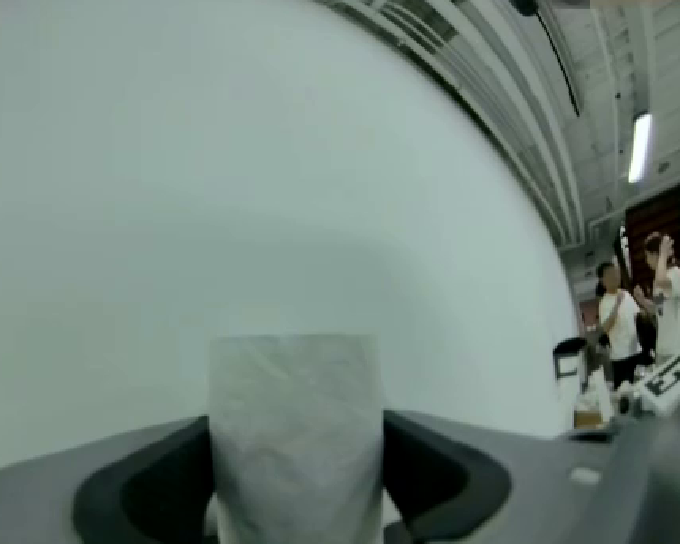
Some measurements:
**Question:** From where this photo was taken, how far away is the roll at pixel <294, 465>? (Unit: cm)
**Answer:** 6.9 centimeters.

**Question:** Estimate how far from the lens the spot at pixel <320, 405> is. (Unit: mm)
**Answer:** 72 millimeters.

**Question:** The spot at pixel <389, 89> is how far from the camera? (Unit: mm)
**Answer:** 590 millimeters.

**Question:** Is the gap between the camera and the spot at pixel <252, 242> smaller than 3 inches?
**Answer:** No.

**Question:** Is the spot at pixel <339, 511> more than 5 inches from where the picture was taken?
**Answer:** No.

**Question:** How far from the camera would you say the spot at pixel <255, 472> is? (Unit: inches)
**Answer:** 2.6 inches.

